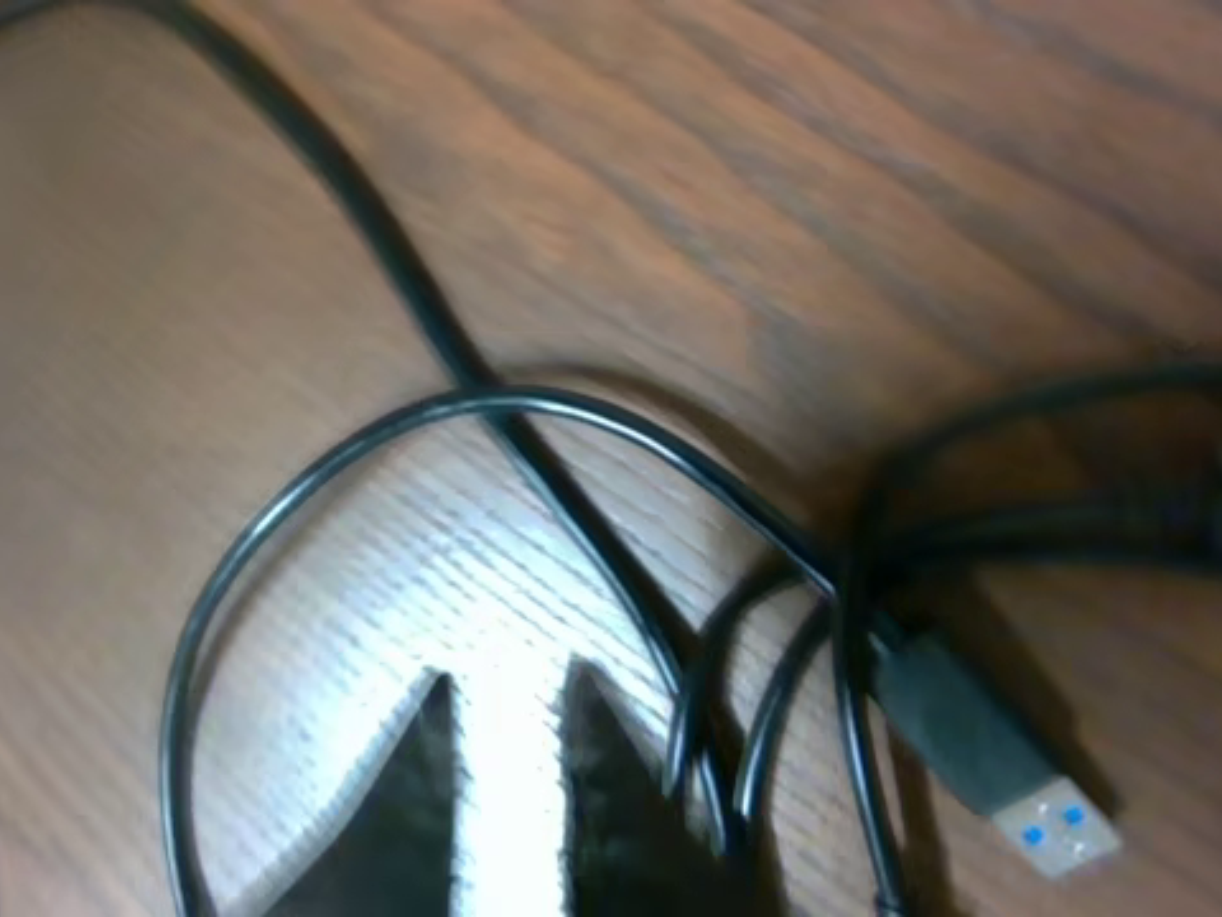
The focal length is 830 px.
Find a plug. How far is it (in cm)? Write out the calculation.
Location: (973, 742)
Edge pixels: (891, 653), (1085, 862)
Size in the image = sqrt((1085 - 891)^2 + (862 - 653)^2) = 285 px
True size ≈ 3.9 cm
Depth = focal length * true size / size in the image = 830 * 3.9 / 285 = 11.4 cm
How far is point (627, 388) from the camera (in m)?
0.141
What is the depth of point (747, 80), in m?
0.132
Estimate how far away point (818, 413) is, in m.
0.130
